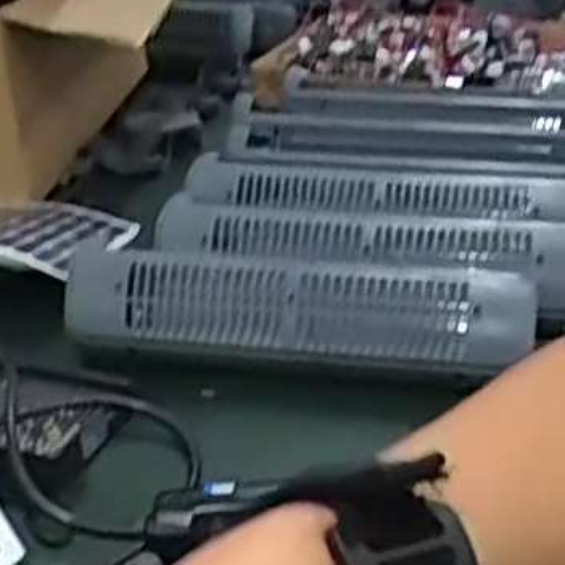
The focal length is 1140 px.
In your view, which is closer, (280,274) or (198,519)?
(198,519)

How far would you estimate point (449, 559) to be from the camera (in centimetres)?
22.5

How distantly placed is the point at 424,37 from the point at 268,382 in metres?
0.73

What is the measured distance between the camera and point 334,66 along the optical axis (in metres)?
1.24

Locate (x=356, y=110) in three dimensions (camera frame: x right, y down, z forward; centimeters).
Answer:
(6.9, -16.0, 106.4)

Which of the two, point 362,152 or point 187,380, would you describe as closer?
point 187,380

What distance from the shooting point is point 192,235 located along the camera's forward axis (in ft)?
2.66

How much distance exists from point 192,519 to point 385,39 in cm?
86.7

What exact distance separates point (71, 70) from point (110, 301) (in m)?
0.33

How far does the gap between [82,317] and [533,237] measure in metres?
0.31

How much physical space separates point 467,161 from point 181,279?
29.9 centimetres

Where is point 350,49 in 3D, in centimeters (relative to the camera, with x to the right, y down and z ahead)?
(7.5, -25.9, 127.4)

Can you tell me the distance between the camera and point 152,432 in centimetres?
69.0

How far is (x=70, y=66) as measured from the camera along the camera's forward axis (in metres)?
0.99

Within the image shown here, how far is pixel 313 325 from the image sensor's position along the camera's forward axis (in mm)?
723

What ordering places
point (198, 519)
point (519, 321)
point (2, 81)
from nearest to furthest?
point (198, 519), point (519, 321), point (2, 81)

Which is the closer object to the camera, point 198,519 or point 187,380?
point 198,519

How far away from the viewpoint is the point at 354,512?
21.8 centimetres

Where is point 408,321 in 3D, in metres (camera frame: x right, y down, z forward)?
(0.081, 0.025, 0.733)

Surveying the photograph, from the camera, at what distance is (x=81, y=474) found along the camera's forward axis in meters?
0.67

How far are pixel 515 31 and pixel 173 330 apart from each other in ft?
2.50

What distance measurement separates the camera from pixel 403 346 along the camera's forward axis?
2.308ft

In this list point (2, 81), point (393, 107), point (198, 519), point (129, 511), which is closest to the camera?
point (198, 519)
